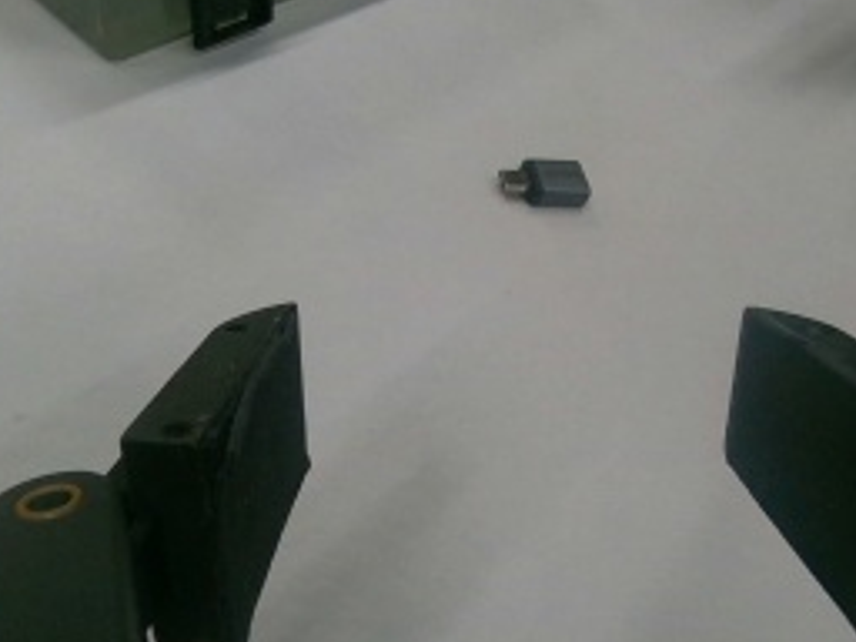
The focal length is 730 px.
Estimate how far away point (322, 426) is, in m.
0.162
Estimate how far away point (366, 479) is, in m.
0.157
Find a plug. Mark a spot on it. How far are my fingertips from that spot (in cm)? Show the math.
Where the fingertips would meet: pixel (509, 361), depth ≈ 11.2 cm
Plug: pixel (546, 182), depth ≈ 21.5 cm
Forward = object depth - fingertip depth = 21.5 - 11.2 = 10.3 cm
Right of the fingertips ≈ 2.0 cm
Down from the fingertips ≈ -5.1 cm
Distance = sqrt(forward^2 + right^2 + down^2) = sqrt(10.3^2 + 2.0^2 + (-5.1)^2) = 11.7 cm
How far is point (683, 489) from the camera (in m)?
0.176
